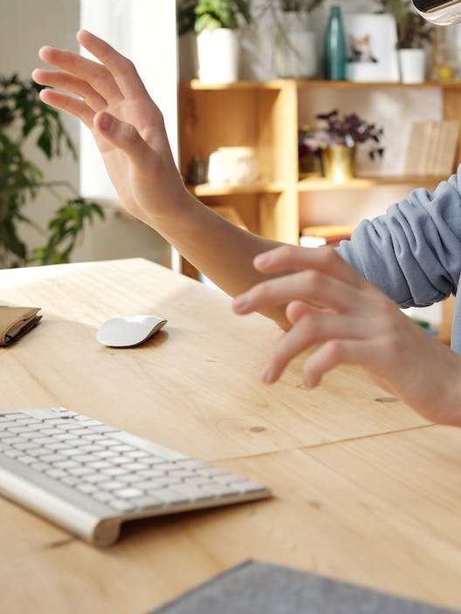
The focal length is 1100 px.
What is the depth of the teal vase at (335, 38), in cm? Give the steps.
Opposite edges: (335, 5), (335, 81)
True span: about 27.0 cm
Apparent span = 81 - 5 = 76 px
Distance from the camera = focal length * true span / apparent span = 1100 * 27.0 / 76 = 390.8 cm
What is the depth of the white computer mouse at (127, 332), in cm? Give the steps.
Opposite edges: (96, 333), (165, 326)
True span: about 8.8 cm
Apparent span = sqrt((165 - 96)^2 + (333 - 326)^2) = 69 px
Distance from the camera = focal length * true span / apparent span = 1100 * 8.8 / 69 = 140.3 cm
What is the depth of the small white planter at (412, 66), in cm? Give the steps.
Opposite edges: (412, 48), (412, 84)
True span: about 13.1 cm
Apparent span = 84 - 48 = 36 px
Distance from the camera = focal length * true span / apparent span = 1100 * 13.1 / 36 = 400.3 cm
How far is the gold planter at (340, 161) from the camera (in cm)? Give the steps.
Opposite edges: (338, 144), (338, 183)
True span: about 13.8 cm
Apparent span = 183 - 144 = 39 px
Distance from the camera = focal length * true span / apparent span = 1100 * 13.8 / 39 = 389.2 cm
